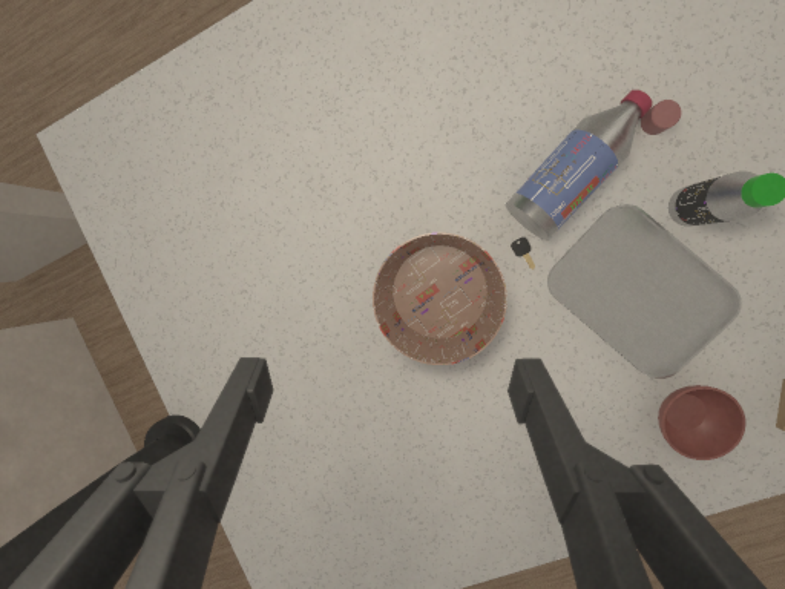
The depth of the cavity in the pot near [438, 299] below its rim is 91 mm.
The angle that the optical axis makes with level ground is 81°.
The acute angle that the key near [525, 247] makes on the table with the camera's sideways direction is 61°.
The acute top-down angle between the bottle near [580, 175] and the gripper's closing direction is 49°.
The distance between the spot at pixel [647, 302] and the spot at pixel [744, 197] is 157 mm.
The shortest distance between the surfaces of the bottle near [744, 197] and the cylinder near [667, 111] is 71 mm.
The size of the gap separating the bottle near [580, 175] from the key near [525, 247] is 9 mm.
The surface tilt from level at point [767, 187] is 0°.
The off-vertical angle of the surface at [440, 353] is 6°.
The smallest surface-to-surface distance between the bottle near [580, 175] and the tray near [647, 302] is 36 mm.
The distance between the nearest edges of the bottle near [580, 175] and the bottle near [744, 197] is 79 mm.
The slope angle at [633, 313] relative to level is 0°.
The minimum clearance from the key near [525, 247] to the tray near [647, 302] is 20 mm.
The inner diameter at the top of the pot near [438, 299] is 144 mm.
